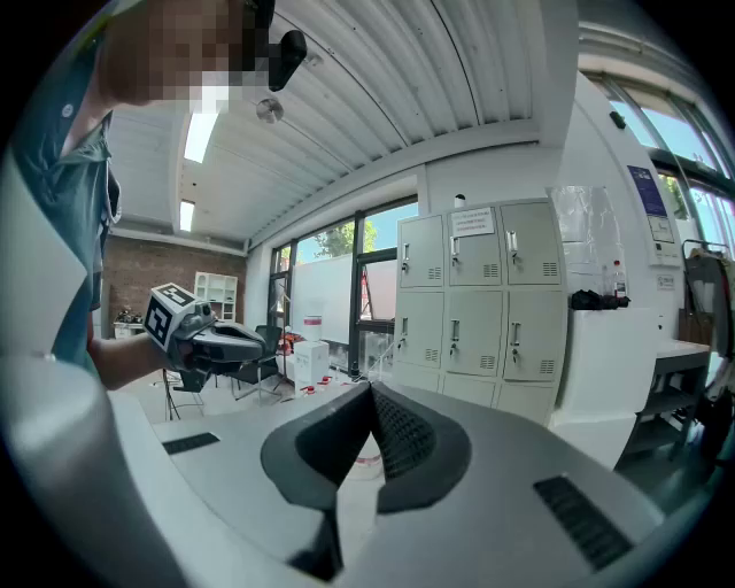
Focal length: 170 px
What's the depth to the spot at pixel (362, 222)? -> 248.0 centimeters
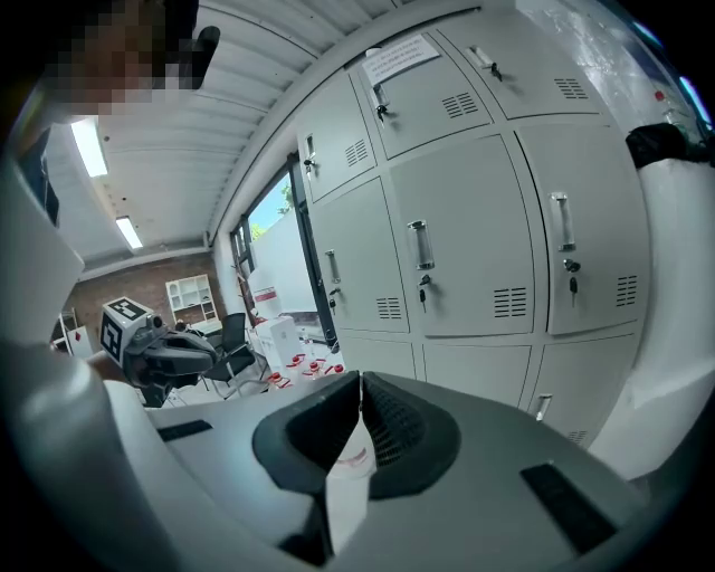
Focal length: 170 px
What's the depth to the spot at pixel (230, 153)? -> 157.8 centimeters
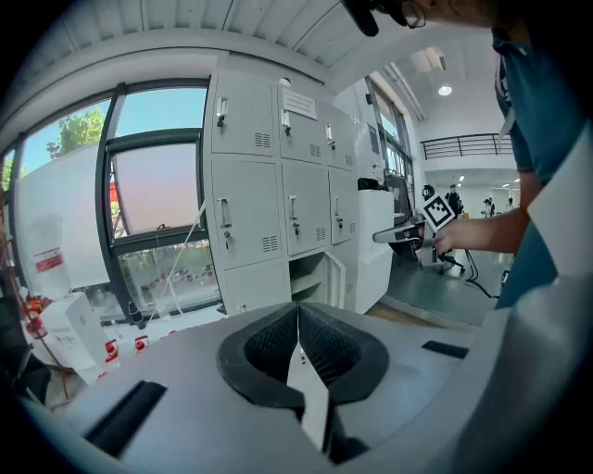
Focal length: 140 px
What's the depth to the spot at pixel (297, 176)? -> 67.7 centimeters
